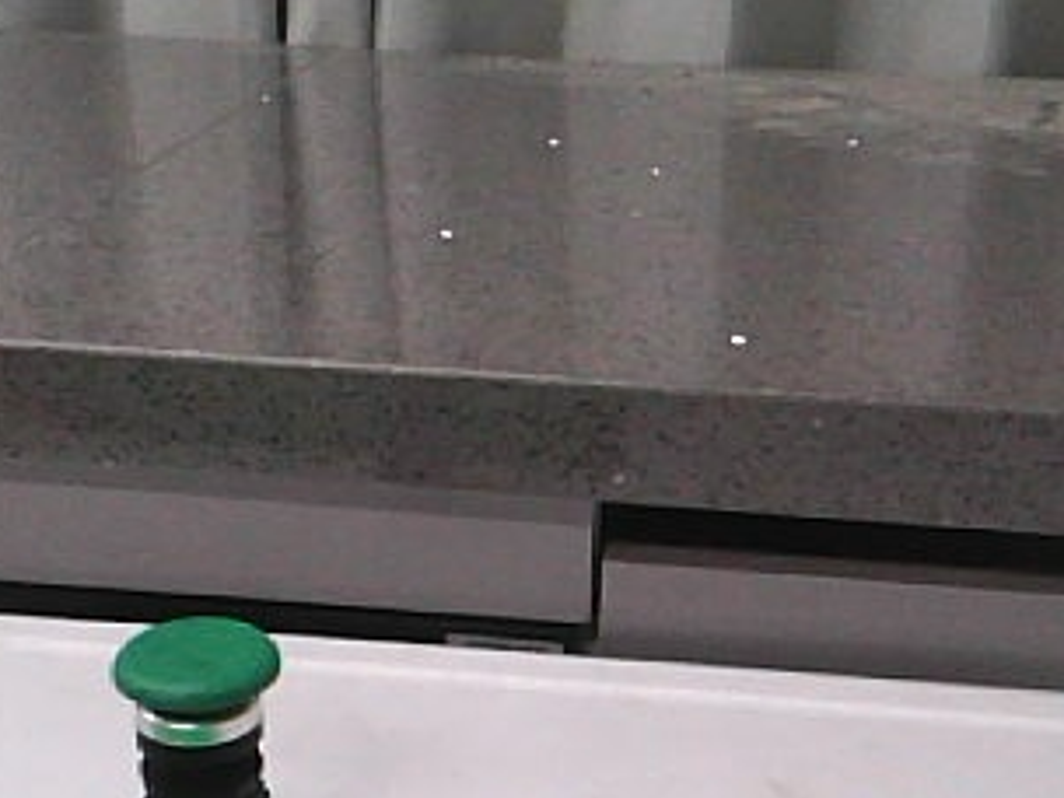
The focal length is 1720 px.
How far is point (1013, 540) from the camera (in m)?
0.538
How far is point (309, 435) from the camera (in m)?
0.534
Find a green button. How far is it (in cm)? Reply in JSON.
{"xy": [197, 666], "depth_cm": 39.5}
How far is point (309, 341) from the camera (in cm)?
54.4
